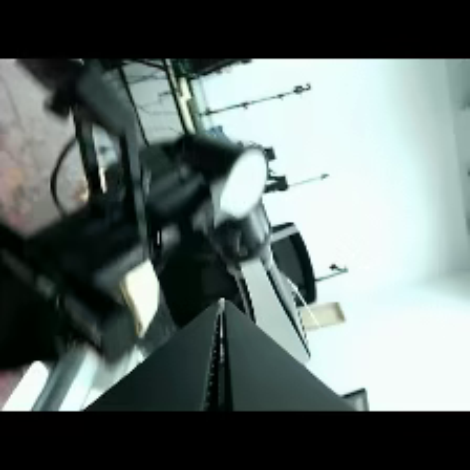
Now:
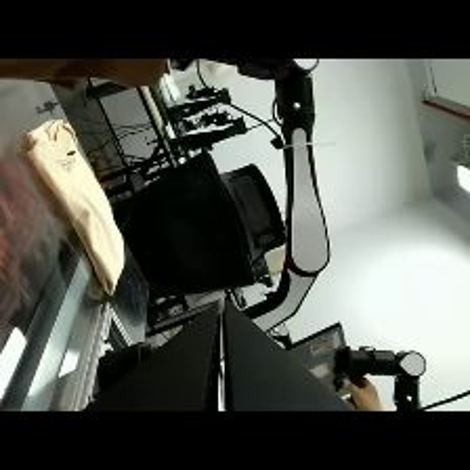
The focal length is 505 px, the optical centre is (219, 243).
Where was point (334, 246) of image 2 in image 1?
[366, 310]
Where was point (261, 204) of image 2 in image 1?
[295, 261]
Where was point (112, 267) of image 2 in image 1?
[144, 310]
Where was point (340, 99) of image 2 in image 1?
[383, 164]
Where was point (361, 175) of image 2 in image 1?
[400, 240]
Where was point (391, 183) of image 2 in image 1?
[429, 251]
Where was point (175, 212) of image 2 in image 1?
[209, 261]
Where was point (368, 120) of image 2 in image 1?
[410, 187]
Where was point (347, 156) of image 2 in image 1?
[386, 220]
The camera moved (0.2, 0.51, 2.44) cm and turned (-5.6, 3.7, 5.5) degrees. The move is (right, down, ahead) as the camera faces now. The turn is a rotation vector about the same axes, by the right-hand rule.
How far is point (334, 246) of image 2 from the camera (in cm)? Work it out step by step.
Same point in image 1: (366, 310)
Lens distortion: small
With the camera's turn undone = (366, 310) rotated by (5.6, -3.7, -5.5) degrees = (334, 247)
Disparity in y = 247 - 246 = 1 px, too small to triangulate
Depth by eye: about 529.4 cm
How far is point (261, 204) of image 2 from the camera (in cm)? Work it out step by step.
Same point in image 1: (295, 261)
Lens distortion: small
With the camera's turn undone = (295, 261) rotated by (5.6, -3.7, -5.5) degrees = (261, 206)
Disparity in y = 206 - 204 = 2 px, too small to triangulate
Depth by eye: about 176.6 cm
